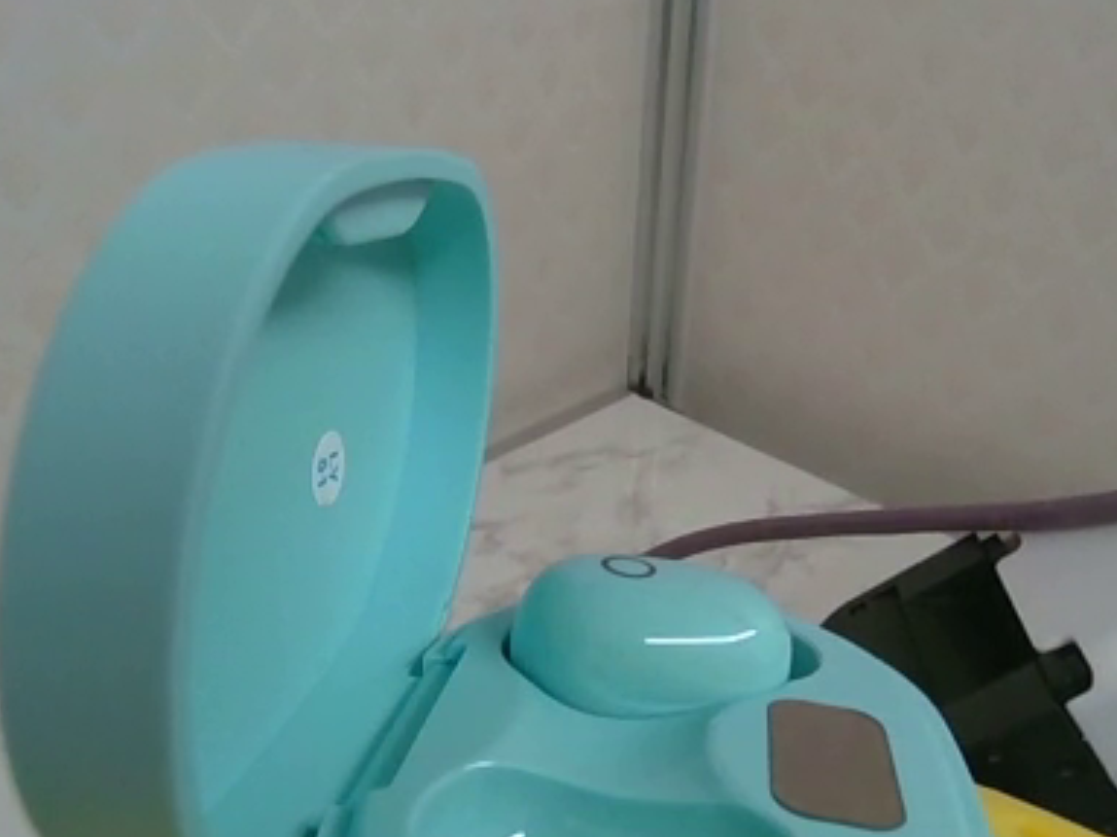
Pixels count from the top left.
To guide a person at the camera from the lid to the seated earbud at <625, 637>, do I say go right or left?
Answer: right
Does the left half of the photo contain less or more of the lid than the right half?
Answer: more
